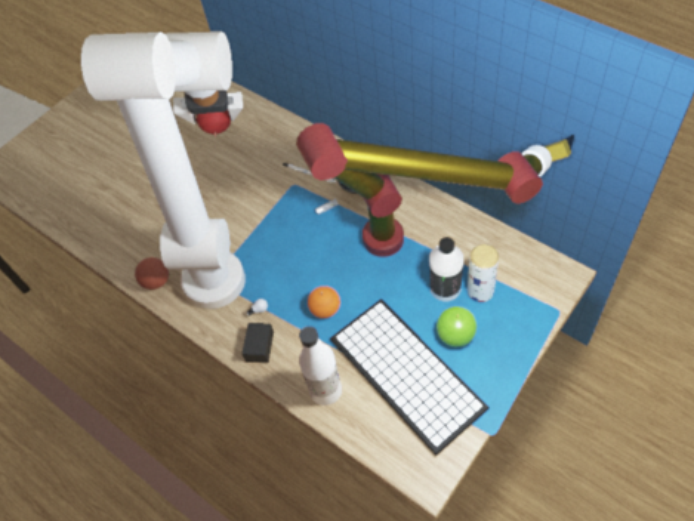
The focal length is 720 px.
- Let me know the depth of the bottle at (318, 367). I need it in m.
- Its depth is about 1.20m.
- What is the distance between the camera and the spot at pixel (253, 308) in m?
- 1.43m, roughly.
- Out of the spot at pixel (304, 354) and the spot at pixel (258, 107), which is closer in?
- The spot at pixel (304, 354).
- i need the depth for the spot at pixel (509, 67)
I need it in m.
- Estimated at 1.47m.
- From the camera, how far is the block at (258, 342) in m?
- It's 1.37m away.
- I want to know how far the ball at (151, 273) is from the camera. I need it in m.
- Depth: 1.45m.
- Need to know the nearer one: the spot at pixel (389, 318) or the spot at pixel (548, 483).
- The spot at pixel (389, 318).
